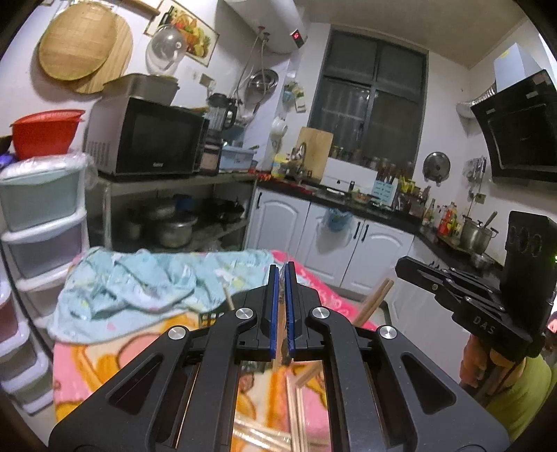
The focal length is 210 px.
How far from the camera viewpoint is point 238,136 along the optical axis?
4.825 feet

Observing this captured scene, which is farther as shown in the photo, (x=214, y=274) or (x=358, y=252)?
(x=358, y=252)

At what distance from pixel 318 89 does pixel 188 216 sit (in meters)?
1.788

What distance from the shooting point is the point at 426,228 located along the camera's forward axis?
57.21 inches

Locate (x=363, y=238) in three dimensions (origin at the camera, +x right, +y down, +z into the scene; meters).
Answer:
(0.604, 0.121, 1.447)

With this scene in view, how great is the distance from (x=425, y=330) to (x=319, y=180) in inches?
61.03

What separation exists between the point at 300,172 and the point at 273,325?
187.2 cm

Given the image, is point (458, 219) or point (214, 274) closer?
point (214, 274)

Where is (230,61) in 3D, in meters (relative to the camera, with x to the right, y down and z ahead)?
(-0.361, -1.224, 1.275)

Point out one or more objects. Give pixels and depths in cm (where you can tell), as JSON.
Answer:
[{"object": "blue cloth", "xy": [139, 282], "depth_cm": 43.7}, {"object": "dark mesh basket", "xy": [210, 316]}]

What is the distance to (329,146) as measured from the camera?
1.887 metres

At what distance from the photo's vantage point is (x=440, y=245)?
0.963m

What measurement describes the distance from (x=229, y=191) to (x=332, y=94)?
1.489 m

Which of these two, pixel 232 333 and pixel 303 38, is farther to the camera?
pixel 303 38

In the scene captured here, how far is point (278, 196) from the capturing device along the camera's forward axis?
157.2 cm

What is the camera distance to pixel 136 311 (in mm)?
373

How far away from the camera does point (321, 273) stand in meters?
1.609

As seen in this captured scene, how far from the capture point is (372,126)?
6.069 feet
